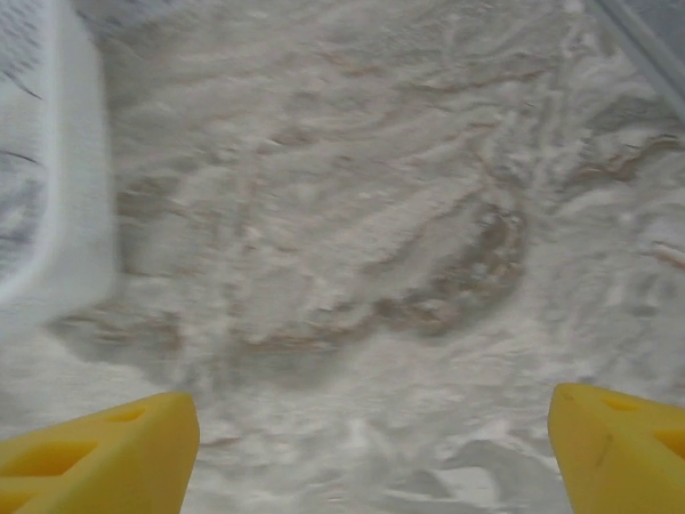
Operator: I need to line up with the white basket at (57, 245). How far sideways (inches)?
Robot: Left 7 inches.
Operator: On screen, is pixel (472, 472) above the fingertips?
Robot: No.
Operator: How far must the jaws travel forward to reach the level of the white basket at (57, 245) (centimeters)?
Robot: 14 centimeters.
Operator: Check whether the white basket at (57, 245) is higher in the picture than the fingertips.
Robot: Yes.
